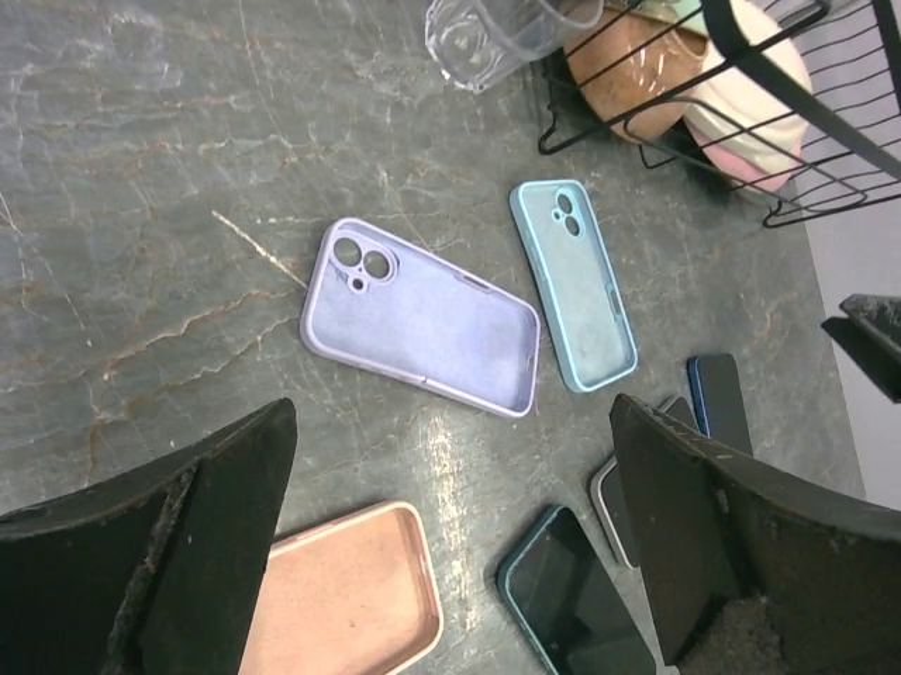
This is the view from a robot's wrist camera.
Question: Nudging the phone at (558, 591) sideways with fingers on its left side in the camera's view: away from the gripper or toward the gripper?
Answer: away from the gripper

Question: Measuring the gap starting at the gripper and ending at the phone, which direction would the ruler point, from the camera's view, left or right?
Answer: right

